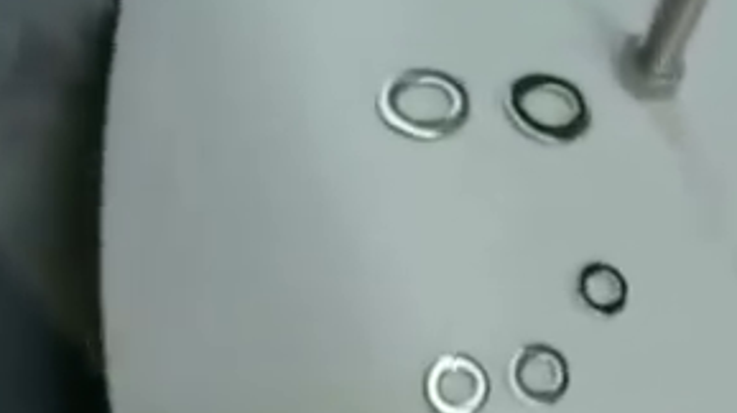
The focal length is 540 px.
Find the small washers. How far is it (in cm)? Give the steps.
Pixel: (455, 386)
Endpoints: (424, 387), (488, 387)
Apparent size = 488 - 424 = 64 px
Physical size ≈ 1.9 cm
Depth = focal length · physical size / apparent size = 540 · 1.9 / 64 = 16.0 cm
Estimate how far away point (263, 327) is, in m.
0.159
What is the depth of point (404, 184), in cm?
18.6
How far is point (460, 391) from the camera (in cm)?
15.0
